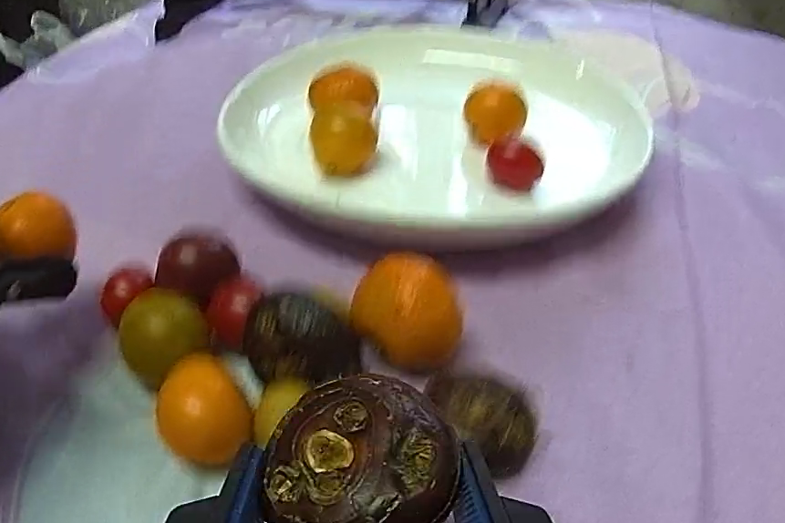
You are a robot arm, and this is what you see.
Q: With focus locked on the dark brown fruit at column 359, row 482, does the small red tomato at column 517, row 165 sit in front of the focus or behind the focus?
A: behind the focus
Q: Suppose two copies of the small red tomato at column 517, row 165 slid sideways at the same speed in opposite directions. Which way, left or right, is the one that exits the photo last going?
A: left
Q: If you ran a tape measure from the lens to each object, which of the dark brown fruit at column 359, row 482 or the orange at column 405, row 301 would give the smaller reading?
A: the dark brown fruit
